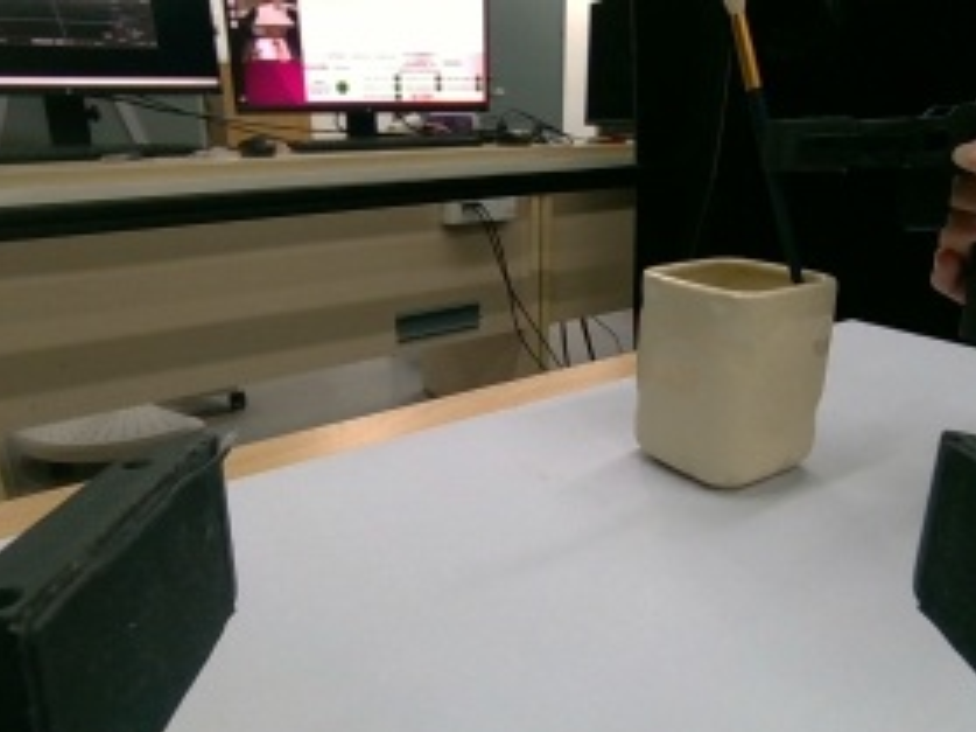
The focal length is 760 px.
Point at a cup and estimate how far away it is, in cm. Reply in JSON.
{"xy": [732, 323], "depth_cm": 36.4}
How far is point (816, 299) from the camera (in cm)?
37.9
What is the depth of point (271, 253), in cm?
141.2
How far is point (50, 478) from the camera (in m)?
1.794
